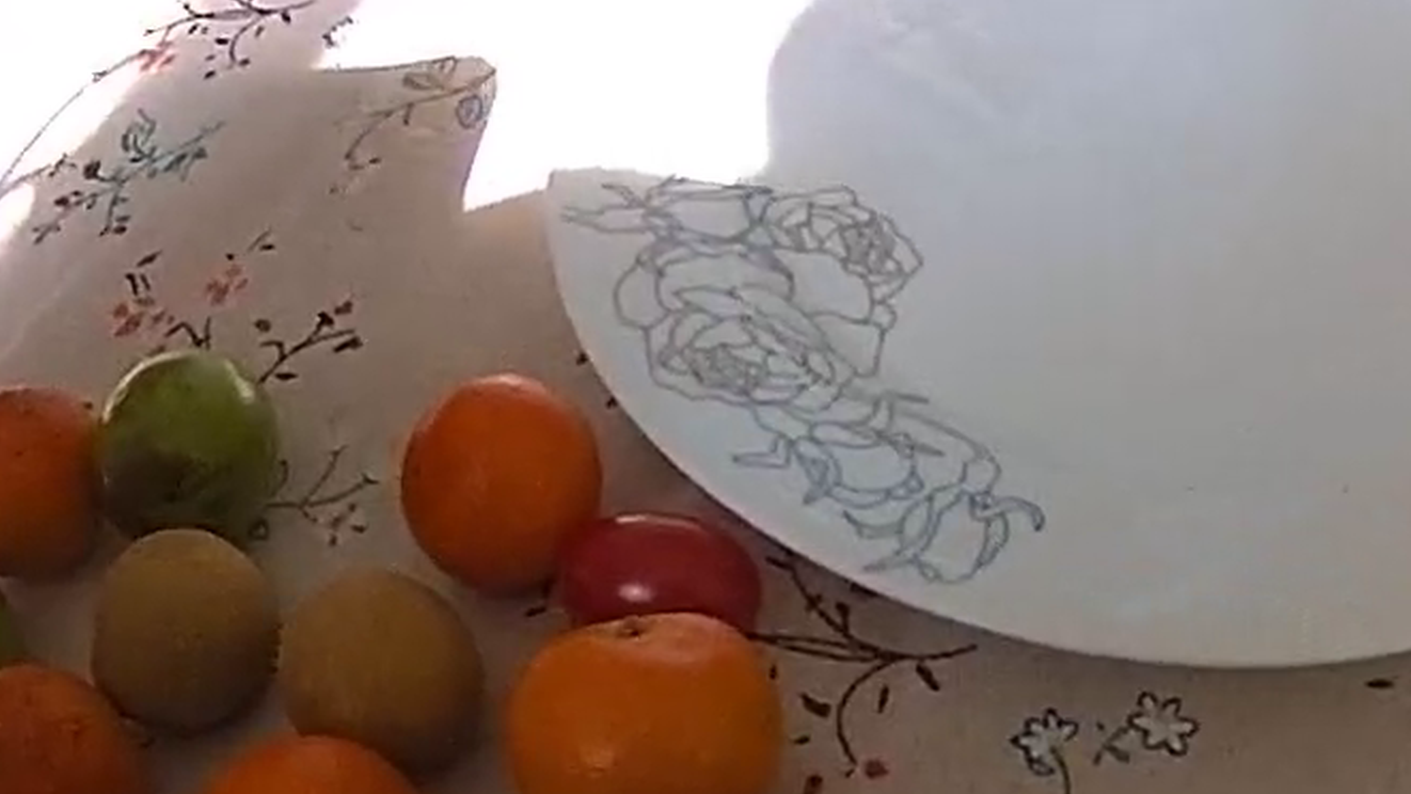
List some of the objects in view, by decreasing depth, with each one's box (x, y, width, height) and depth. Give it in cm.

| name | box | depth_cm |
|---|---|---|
| green round fruit | [94, 348, 188, 192] | 23.2 |
| brown round fruit | [90, 527, 190, 207] | 21.8 |
| small orange fruit | [399, 374, 203, 219] | 21.5 |
| red cherry tomato | [555, 512, 207, 120] | 21.0 |
| brown round fruit | [280, 568, 205, 211] | 20.4 |

